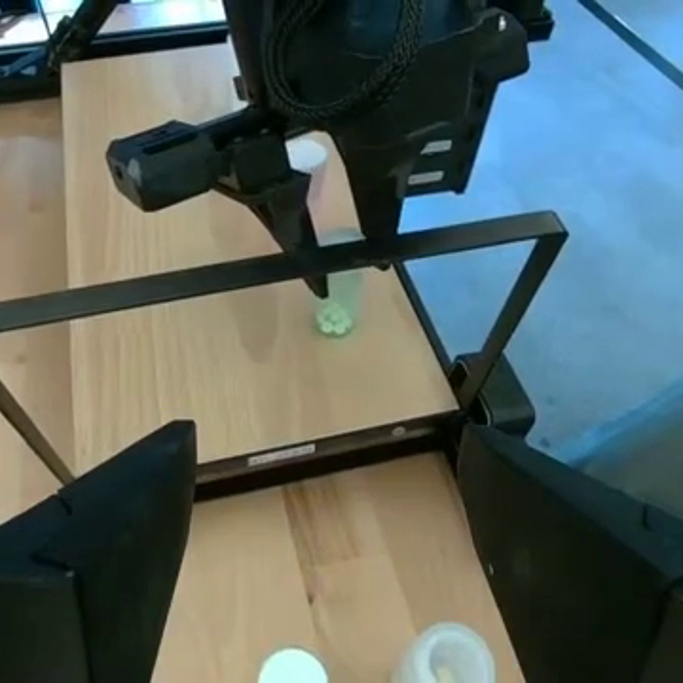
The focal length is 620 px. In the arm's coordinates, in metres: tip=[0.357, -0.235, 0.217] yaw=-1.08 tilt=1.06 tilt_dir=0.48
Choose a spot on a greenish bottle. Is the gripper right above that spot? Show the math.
Greenish bottle: pixel (338, 317)
Spot straight below the gripper: below the picture
Gap right in the picture ~ 0.030 m
Gap up in the picture ~ 0.190 m
Picture right, in the arm's axes = (cos(yaw), sin(yaw)) = (cos(-1.08), sin(-1.08)) = (0.471, -0.882)
Picture up, in the arm's axes = (-sin(yaw), cos(yaw)) = (0.882, 0.471)
Move = gap right * picture right + gap up * picture up = 0.030 * (0.471, -0.882) + 0.190 * (0.882, 0.471) = (0.182, 0.063) m
Target = tip + move = (0.357, -0.235) + (0.182, 0.063) = (0.539, -0.172) m
Length of the move = sqrt(0.182**2 + 0.063**2) = 0.193 m
Lined up (within 0.02 m)? 0.193 >= 0.02, so no
